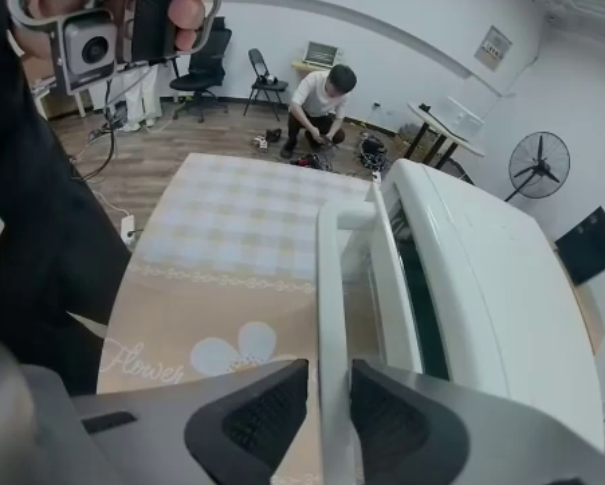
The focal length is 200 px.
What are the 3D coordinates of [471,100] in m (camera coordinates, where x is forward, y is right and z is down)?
(2.085, 2.364, -2.200)

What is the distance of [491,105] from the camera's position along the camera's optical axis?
202.3 centimetres

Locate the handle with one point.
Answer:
(332,272)

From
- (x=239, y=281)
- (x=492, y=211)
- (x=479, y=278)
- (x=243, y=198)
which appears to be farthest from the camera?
(x=243, y=198)

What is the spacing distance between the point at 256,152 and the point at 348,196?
65.53 inches

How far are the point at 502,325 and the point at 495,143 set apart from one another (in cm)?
367.9

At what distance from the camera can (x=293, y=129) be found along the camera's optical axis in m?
1.801

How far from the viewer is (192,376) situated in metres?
0.253

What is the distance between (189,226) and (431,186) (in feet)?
1.394

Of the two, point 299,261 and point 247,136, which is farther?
point 247,136

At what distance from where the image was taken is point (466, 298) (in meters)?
0.088

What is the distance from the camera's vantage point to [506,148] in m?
1.916

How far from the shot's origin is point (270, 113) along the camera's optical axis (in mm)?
2494

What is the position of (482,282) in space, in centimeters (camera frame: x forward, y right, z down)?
(9.6, 11.1, 2.3)

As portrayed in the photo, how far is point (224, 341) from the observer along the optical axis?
0.292 m

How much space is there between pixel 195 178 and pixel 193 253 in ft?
0.733

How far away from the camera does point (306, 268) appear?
0.394 metres

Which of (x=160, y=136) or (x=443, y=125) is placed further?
(x=160, y=136)
